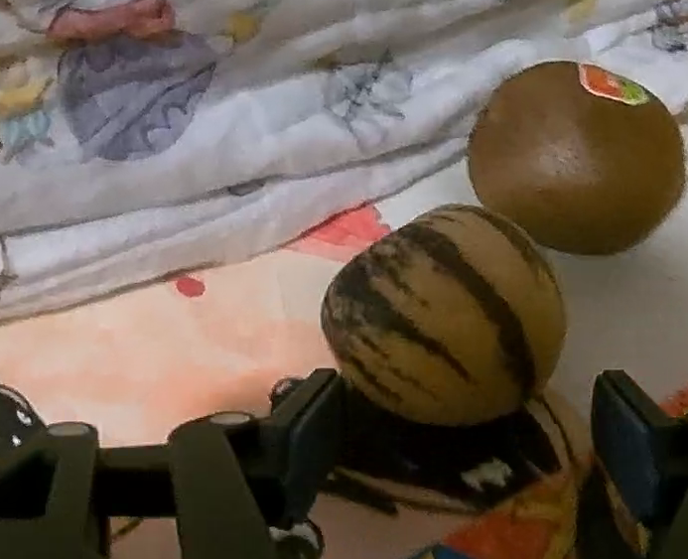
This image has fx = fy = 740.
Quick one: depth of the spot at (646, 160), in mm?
Roughly 191 millimetres.

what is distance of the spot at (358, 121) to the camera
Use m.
Roughly 0.20 metres.

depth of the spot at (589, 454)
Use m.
Roughly 0.16 metres.

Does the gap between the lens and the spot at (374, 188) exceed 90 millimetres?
Yes.

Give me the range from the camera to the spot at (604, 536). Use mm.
Roughly 146 millimetres.

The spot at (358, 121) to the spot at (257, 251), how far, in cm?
Roughly 5 centimetres.

